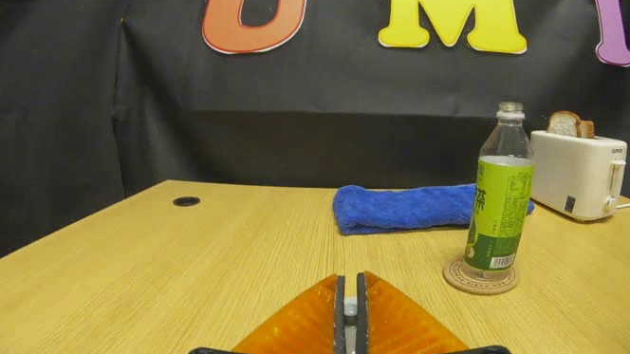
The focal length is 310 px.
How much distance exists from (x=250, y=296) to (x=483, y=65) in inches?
24.74

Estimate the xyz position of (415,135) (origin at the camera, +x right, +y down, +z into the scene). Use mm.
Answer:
(206, -97, 594)

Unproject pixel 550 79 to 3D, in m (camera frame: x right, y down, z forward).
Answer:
(0.509, -0.234, 0.479)

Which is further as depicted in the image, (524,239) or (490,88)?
(490,88)

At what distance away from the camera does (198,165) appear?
2.417 feet

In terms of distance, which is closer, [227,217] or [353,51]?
[227,217]

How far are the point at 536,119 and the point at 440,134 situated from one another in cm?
22.8

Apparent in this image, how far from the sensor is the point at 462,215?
1.376ft

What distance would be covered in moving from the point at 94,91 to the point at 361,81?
703mm

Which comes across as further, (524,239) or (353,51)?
(353,51)

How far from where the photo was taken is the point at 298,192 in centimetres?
64.7

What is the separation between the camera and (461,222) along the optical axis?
1.373 feet

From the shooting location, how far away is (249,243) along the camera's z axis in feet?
1.296

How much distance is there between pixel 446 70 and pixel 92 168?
0.912m

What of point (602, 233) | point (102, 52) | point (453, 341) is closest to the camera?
point (453, 341)

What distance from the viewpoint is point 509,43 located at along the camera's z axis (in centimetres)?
49.2

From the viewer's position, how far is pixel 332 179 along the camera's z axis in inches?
26.19

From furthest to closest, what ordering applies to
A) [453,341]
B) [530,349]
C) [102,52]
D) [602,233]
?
[102,52]
[602,233]
[530,349]
[453,341]

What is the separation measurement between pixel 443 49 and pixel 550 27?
0.283 metres

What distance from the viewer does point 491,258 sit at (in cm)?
25.6

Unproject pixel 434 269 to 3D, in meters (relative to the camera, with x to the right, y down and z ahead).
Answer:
(0.133, 0.123, 0.314)

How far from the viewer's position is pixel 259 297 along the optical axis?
0.272 meters

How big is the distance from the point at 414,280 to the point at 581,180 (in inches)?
13.38
